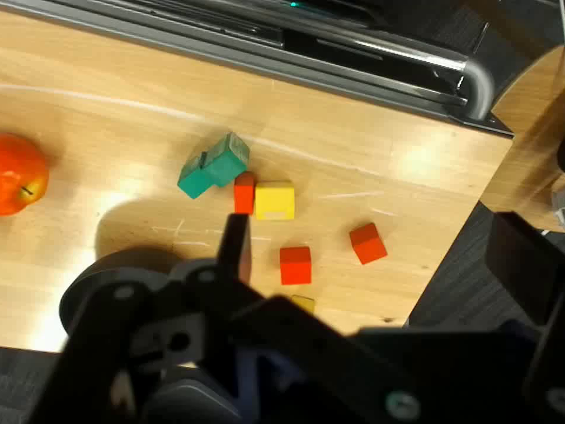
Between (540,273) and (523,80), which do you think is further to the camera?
(523,80)

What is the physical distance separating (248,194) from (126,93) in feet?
0.488

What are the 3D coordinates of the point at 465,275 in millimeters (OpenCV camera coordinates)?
(813, 282, 1886)

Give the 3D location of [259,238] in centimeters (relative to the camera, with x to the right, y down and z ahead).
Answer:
(-2.7, 3.1, 51.6)

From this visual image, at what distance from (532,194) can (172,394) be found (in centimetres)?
122.5

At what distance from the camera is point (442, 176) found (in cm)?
47.1

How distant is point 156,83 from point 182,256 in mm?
211

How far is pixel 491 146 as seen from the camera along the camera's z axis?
1.477ft

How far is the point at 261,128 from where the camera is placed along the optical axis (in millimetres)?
437

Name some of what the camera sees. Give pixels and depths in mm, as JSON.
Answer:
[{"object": "light wooden rectangular worktop", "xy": [422, 194], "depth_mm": 484}, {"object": "black bowl", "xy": [113, 267], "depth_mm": 447}]

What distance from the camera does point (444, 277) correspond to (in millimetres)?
1887

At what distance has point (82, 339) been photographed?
3.58 inches

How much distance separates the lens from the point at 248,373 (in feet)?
0.318

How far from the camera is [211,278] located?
0.113 meters

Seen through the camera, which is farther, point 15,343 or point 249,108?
point 15,343

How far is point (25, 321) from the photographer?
0.586 metres

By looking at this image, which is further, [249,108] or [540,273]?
[249,108]

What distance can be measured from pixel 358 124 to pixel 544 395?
1.276ft
